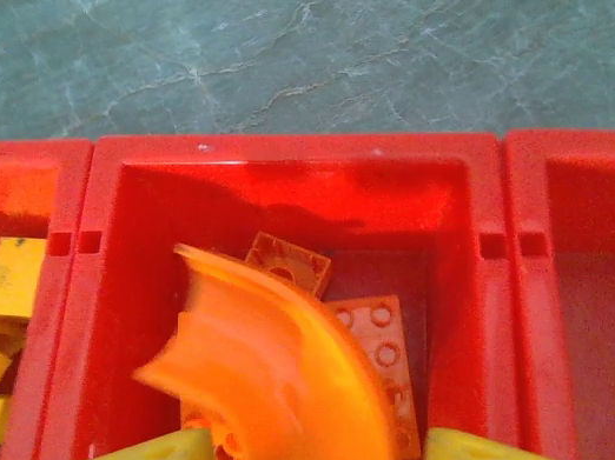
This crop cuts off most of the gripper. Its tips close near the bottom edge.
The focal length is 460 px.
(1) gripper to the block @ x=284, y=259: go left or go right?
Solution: Hmm, left.
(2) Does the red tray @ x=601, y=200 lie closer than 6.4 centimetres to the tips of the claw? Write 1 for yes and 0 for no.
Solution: 0
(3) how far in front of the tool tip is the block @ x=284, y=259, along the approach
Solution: About 10.0 centimetres, forward only.
